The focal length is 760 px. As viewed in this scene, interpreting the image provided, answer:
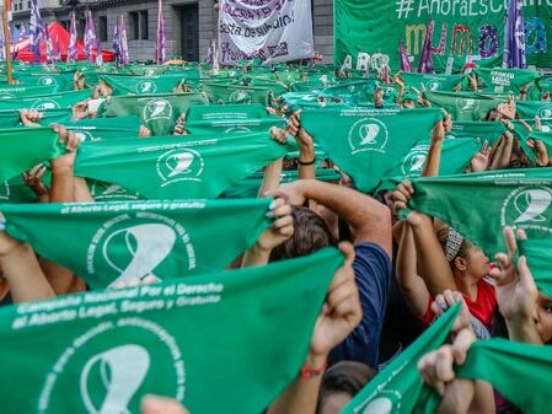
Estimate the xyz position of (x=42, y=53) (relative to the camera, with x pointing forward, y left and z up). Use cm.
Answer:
(3366, 1035, 681)

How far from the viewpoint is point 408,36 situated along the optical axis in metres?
24.8

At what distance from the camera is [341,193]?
3.68m

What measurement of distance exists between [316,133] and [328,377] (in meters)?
3.06

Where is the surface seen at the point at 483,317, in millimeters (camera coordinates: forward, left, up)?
(3708, -1009, -538)

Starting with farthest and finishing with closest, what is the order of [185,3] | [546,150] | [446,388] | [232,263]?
1. [185,3]
2. [546,150]
3. [232,263]
4. [446,388]

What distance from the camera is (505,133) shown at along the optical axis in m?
6.46

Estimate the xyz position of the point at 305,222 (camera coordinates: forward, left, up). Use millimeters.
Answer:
(3159, -122, -66)

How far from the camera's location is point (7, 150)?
13.5ft

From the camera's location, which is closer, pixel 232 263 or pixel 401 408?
pixel 401 408

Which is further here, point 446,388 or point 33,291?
point 33,291

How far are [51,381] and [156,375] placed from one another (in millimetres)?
280

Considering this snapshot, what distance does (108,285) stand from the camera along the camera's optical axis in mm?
2946

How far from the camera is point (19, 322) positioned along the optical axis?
1.85 meters

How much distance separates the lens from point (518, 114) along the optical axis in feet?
31.6

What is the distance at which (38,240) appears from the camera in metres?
2.79

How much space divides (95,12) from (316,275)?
6132cm

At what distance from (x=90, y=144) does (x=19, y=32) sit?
4103cm

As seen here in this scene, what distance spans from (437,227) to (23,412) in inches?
110

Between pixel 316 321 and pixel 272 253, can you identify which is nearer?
pixel 316 321

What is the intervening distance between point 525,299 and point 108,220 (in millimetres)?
1542

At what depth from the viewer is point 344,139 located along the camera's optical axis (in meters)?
5.64

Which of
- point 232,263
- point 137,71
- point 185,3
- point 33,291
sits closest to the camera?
point 33,291
